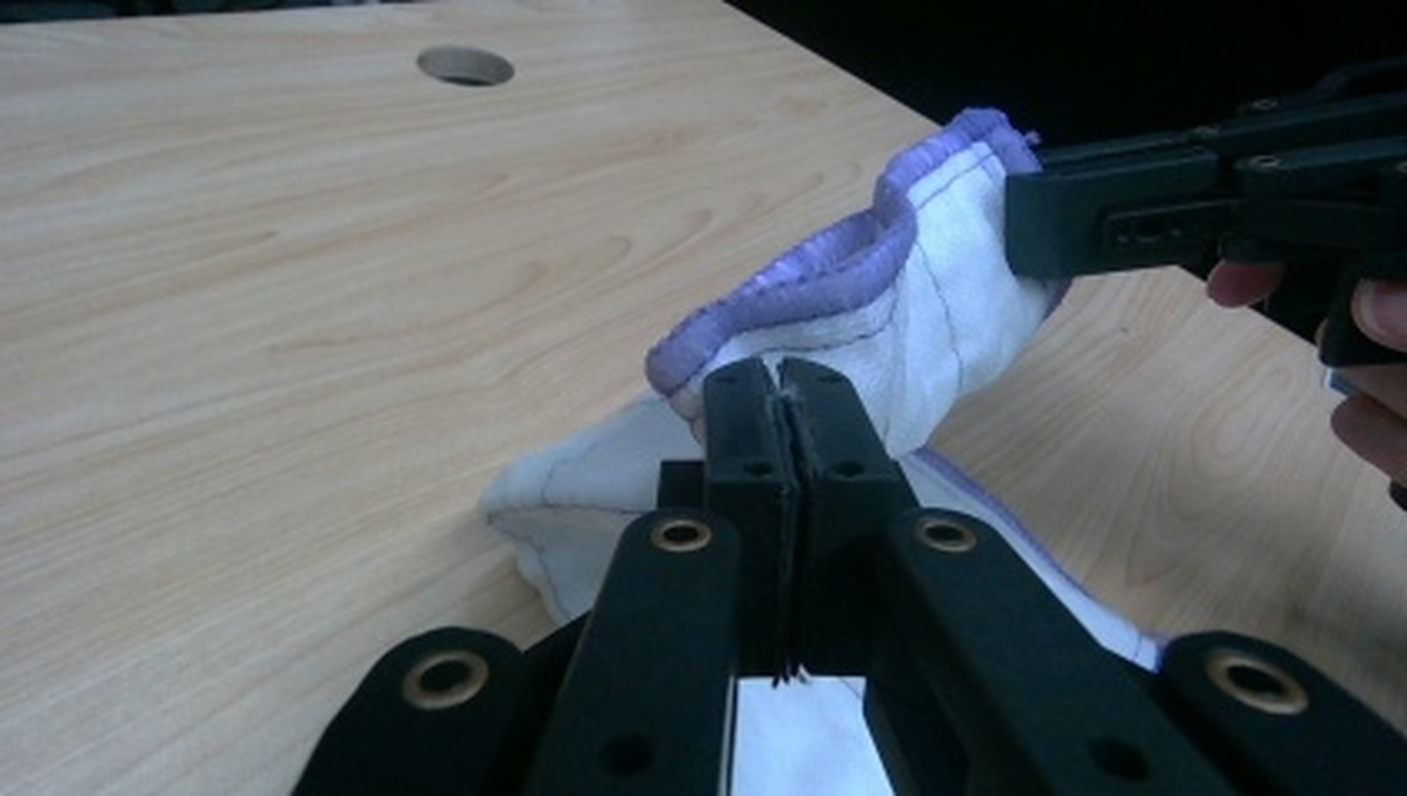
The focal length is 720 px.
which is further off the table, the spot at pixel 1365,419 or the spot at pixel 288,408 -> the spot at pixel 1365,419
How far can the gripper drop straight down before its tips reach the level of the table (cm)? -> approximately 9.0 centimeters
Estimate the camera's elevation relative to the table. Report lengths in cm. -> approximately 17.3 centimeters
